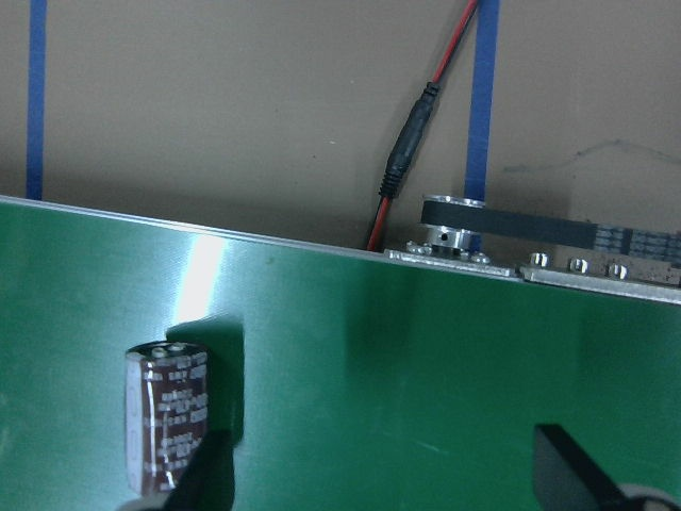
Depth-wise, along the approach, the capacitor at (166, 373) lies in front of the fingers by 2.5 centimetres.
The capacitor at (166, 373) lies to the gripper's left.
